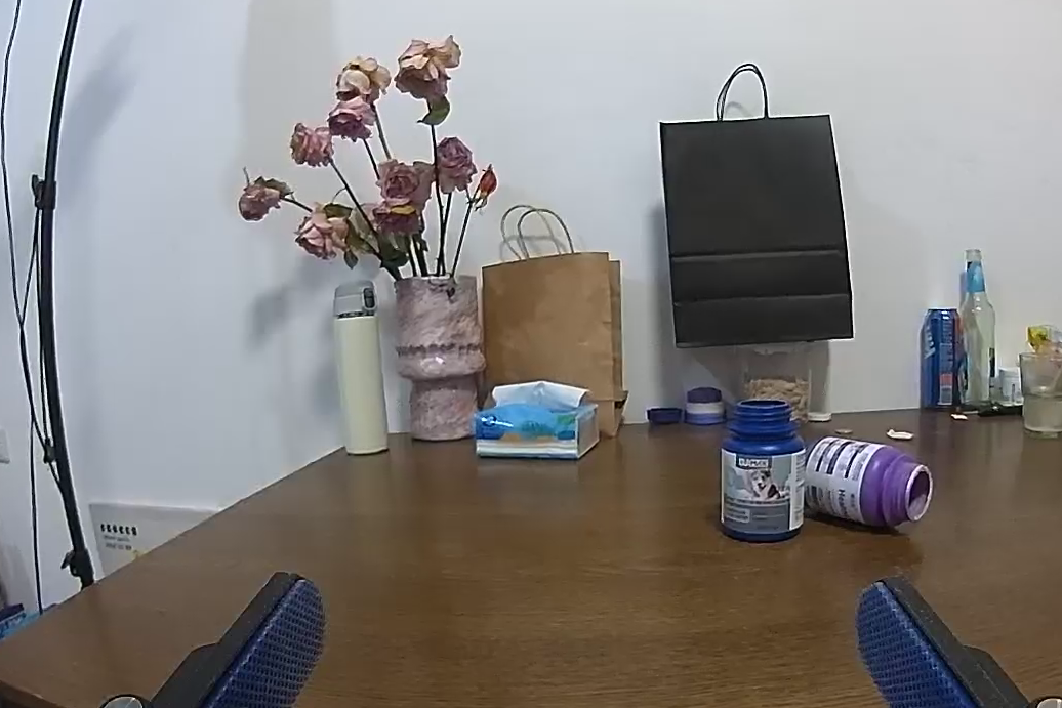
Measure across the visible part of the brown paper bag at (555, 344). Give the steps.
Physical span ≈ 20.4 cm
Opposite edges: (485, 348), (621, 342)
Span in pixels = √((621 - 485)² + (348 - 342)²) = 136 px
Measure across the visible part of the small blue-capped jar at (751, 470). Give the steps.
Physical span ≈ 6.1 cm
Opposite edges: (721, 470), (804, 470)
Span in pixels = 804 - 721 = 83 px
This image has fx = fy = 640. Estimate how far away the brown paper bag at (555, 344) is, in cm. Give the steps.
Distance from the camera = focal length · physical span / span in pixels = 640 · 20.4 / 136 = 96.0 cm
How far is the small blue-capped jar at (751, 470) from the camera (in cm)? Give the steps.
Distance from the camera = focal length · physical span / span in pixels = 640 · 6.1 / 83 = 47.0 cm
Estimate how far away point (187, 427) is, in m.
1.029
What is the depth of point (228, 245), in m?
0.981
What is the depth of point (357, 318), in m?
0.799
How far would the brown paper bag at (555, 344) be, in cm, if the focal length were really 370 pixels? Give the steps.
Distance from the camera = focal length · physical span / span in pixels = 370 · 20.4 / 136 = 55.5 cm
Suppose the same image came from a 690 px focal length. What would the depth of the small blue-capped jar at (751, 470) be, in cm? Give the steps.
Distance from the camera = focal length · physical span / span in pixels = 690 · 6.1 / 83 = 50.7 cm
